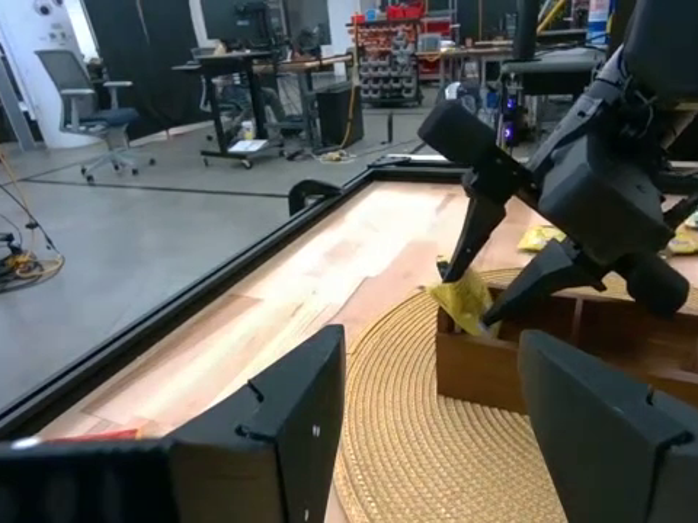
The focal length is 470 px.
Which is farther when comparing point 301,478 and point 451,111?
point 451,111

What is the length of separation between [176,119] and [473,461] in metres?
5.39

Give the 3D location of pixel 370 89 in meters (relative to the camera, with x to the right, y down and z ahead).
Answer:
(0.222, -1.721, 4.715)

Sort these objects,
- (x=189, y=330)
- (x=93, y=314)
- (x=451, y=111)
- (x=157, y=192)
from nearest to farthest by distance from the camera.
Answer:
(x=451, y=111) < (x=189, y=330) < (x=93, y=314) < (x=157, y=192)

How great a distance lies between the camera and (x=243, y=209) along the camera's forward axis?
10.837 ft

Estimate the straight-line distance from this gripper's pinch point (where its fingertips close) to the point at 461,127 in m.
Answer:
0.18

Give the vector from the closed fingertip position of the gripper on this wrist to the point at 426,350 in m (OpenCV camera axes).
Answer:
(0.038, 0.047, 0.242)

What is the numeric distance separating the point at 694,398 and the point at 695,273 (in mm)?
243

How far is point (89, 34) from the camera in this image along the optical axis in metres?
4.53

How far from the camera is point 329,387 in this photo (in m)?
0.09

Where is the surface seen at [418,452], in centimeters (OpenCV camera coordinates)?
(3.9, 10.8, 26.2)

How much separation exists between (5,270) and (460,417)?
3225 millimetres

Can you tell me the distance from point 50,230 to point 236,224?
1327 millimetres

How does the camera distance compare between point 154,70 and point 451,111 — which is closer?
point 451,111

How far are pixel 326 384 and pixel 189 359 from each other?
0.32 m

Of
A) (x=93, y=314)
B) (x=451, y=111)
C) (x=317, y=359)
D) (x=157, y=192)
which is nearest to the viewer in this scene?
(x=317, y=359)

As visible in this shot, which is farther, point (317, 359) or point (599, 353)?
point (599, 353)

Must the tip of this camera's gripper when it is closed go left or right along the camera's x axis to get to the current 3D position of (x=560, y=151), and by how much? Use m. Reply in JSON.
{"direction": "right", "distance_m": 0.089}

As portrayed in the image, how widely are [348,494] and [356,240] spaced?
0.34 metres

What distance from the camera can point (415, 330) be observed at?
376 millimetres

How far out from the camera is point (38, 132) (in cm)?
500.2

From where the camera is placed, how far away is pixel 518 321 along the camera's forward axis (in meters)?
0.33

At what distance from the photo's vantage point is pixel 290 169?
4.14m

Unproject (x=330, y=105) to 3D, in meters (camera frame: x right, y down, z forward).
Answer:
(-0.151, -1.398, 4.259)

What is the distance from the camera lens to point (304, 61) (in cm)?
412.2

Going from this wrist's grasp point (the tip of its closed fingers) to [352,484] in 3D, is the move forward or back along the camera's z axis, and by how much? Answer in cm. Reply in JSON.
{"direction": "forward", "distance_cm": 14.4}

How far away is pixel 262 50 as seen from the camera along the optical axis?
13.616 feet
